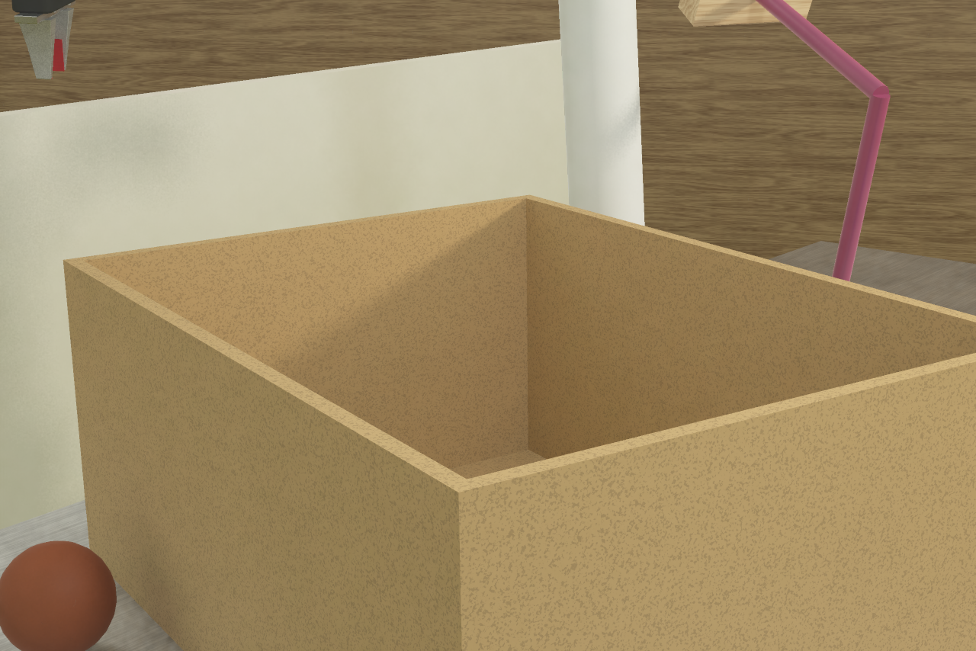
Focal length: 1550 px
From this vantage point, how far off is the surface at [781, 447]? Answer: Close to 57.4 cm.
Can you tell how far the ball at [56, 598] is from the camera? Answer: That's 72.1 cm.
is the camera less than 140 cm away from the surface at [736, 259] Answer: Yes
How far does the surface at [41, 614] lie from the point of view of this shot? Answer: The surface at [41, 614] sits about 72.0 cm away.
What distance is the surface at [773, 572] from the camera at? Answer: 58.7 cm, roughly.
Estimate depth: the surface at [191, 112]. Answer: I'd estimate 136.5 cm.
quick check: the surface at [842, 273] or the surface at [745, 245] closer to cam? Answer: The surface at [842, 273] sits closer.
